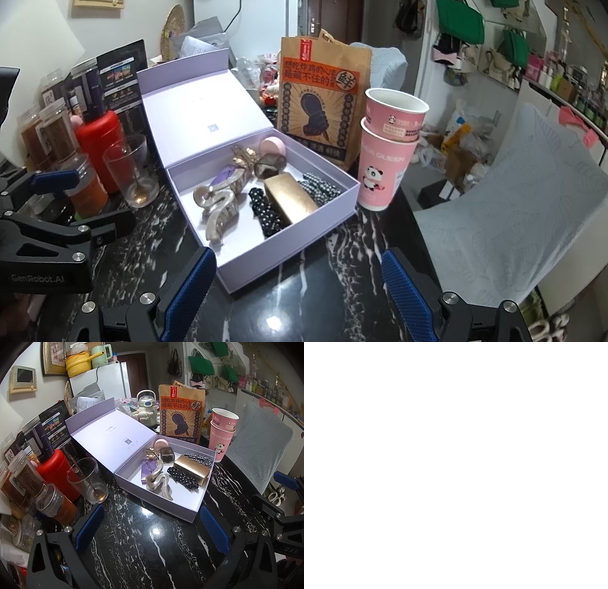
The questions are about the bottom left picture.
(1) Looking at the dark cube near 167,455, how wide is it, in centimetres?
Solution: around 4.2 centimetres
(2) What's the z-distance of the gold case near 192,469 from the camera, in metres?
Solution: around 0.300 metres
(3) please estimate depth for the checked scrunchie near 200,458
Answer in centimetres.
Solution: around 34.2 centimetres
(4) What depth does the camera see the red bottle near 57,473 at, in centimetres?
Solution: around 22.4 centimetres
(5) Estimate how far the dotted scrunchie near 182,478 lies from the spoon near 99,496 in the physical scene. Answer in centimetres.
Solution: around 22.4 centimetres
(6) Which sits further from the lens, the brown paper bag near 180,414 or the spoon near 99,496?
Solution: the brown paper bag
